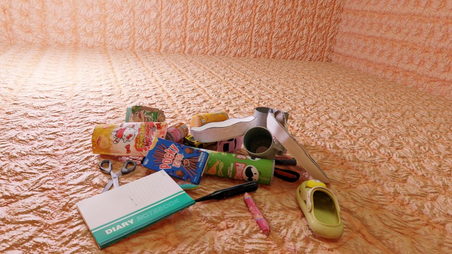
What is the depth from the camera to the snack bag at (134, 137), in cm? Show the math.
Opposite edges: (91, 138), (164, 138)
True size parallel to the image plane ≈ 20.9 cm
Apparent size = 164 - 91 = 73 px
Focal length ≈ 320 px
Distance = focal length * true size / apparent size = 320 * 20.9 / 73 = 91.6 cm
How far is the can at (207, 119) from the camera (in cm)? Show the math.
Opposite edges: (190, 122), (227, 114)
True size parallel to the image plane ≈ 14.2 cm
Apparent size = sqrt((227 - 190)^2 + (122 - 114)^2) = 38 px
Distance = focal length * true size / apparent size = 320 * 14.2 / 38 = 119.6 cm
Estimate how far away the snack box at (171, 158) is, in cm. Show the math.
Opposite edges: (148, 150), (204, 169)
True size parallel to the image plane ≈ 15.2 cm
Apparent size = sqrt((204 - 148)^2 + (169 - 150)^2) = 59 px
Distance = focal length * true size / apparent size = 320 * 15.2 / 59 = 82.4 cm
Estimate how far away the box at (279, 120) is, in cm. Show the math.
Opposite edges: (276, 109), (278, 155)
True size parallel to the image plane ≈ 15.3 cm
Apparent size = sqrt((278 - 276)^2 + (155 - 109)^2) = 46 px
Distance = focal length * true size / apparent size = 320 * 15.3 / 46 = 106.4 cm
